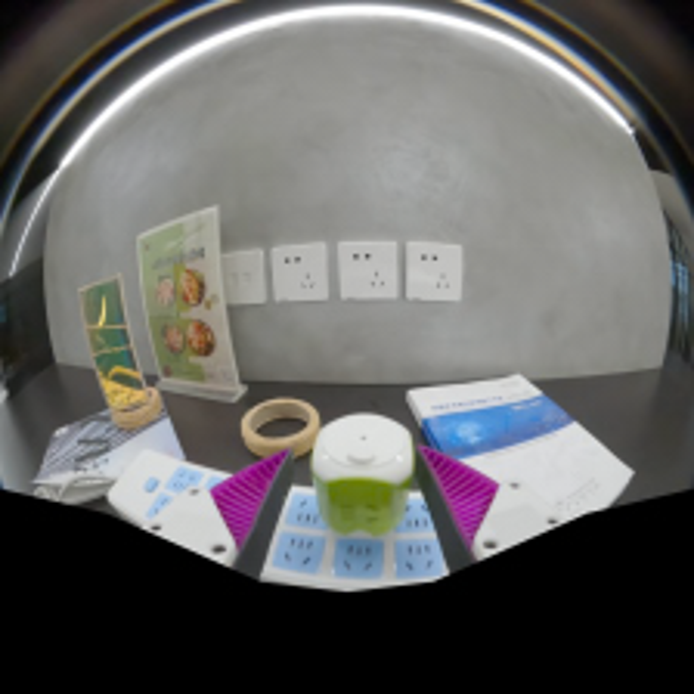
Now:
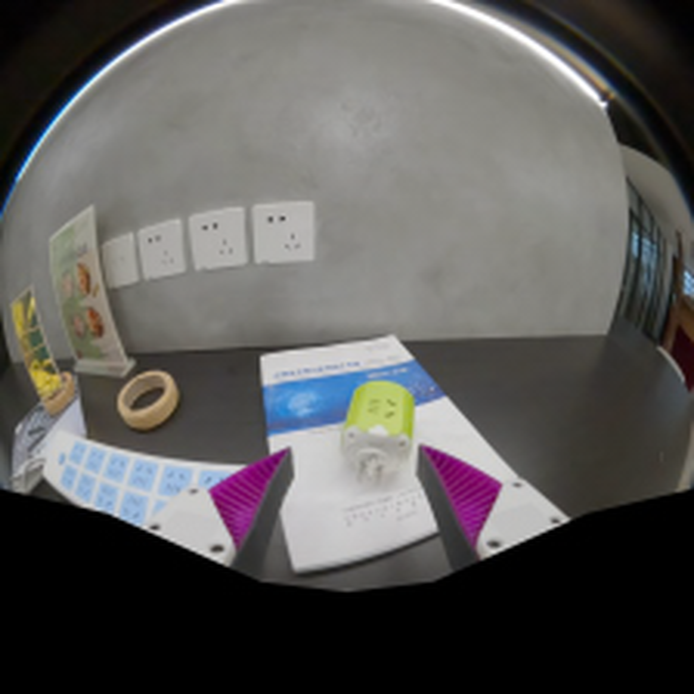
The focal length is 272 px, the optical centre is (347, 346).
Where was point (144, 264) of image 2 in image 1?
[275, 285]
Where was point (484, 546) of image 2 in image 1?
on the gripper
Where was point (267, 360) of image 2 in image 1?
[418, 395]
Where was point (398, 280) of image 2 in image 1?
[524, 323]
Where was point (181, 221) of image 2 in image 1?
[326, 246]
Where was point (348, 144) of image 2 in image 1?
[486, 194]
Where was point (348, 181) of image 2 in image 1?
[488, 229]
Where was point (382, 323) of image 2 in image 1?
[508, 364]
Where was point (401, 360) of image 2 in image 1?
[533, 395]
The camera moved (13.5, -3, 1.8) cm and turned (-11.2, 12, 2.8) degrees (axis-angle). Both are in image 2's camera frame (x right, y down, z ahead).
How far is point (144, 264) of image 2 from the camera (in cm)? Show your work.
Same point in image 1: (275, 285)
Lens distortion: too large to triangulate
Depth by eye ≈ 33.6 cm
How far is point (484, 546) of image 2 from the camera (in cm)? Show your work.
Same point in image 1: it moves with the camera, so can't triangulate
Depth by eye ≈ 5.7 cm
